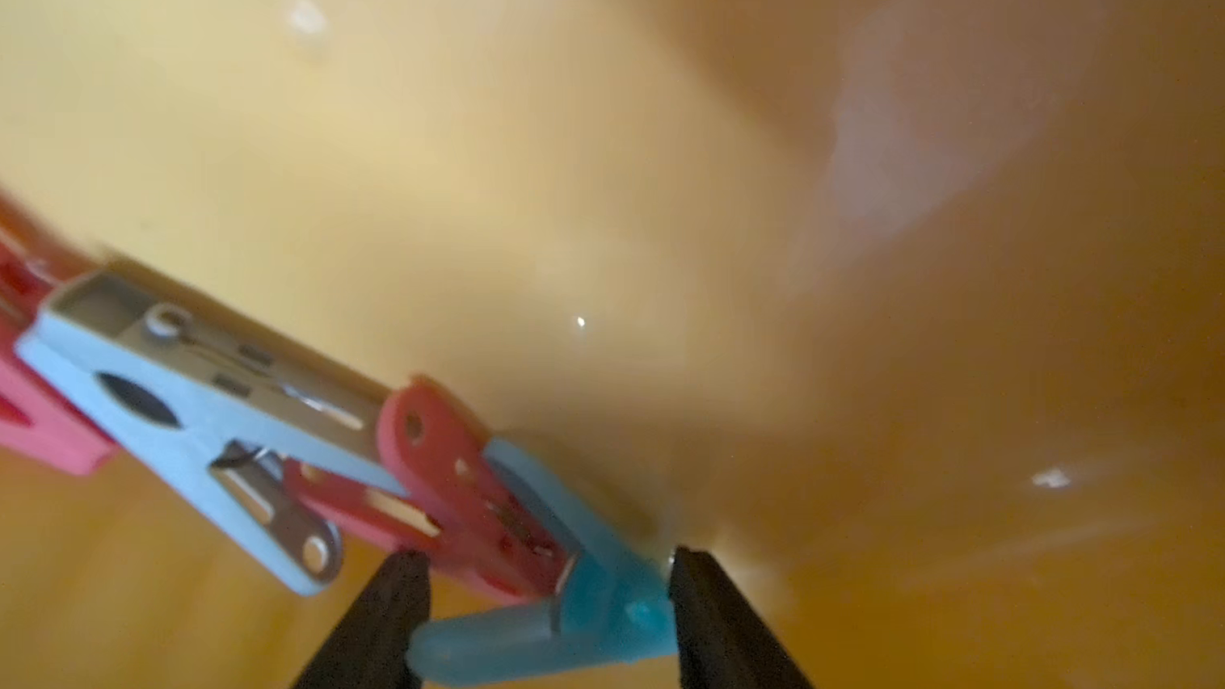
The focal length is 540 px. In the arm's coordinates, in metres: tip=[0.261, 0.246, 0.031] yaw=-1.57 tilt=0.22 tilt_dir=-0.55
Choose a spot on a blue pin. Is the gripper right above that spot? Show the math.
Blue pin: pixel (601, 609)
Spot straight below the gripper: (548, 567)
Error right in the image ≈ 0.008 m
Error up in the image ≈ -0.002 m
Image right, in the arm's axes = (cos(yaw), sin(yaw)) = (cos(-1.57), sin(-1.57)) = (0.001, -1.000)
Image up, in the arm's axes = (-sin(yaw), cos(yaw)) = (1.000, 0.001)
Move = error right × image right + error up × image up = 0.008 × (0.001, -1.000) + (-0.002) × (1.000, 0.001) = (-0.002, -0.008) m
Target = tip + move = (0.261, 0.246) + (-0.002, -0.008) = (0.259, 0.238) m
Length of the move = √((-0.002)² + (-0.008)²) = 0.008 m
Lined up (within 0.02 m)? 0.008 < 0.02, so yes
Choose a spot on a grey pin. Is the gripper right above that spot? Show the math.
Grey pin: pixel (183, 408)
Spot straight below the gripper: (548, 567)
Error right in the image ≈ -0.055 m
Error up in the image ≈ 0.035 m
Image right, in the arm's axes = (cos(yaw), sin(yaw)) = (cos(-1.57), sin(-1.57)) = (0.001, -1.000)
Image up, in the arm's axes = (-sin(yaw), cos(yaw)) = (1.000, 0.001)
Move = error right × image right + error up × image up = -0.055 × (0.001, -1.000) + 0.035 × (1.000, 0.001) = (0.035, 0.055) m
Target = tip + move = (0.261, 0.246) + (0.035, 0.055) = (0.296, 0.301) m
Length of the move = √(0.035² + 0.055²) = 0.065 m
Lined up (within 0.02 m)? 0.065 ≥ 0.02, so no
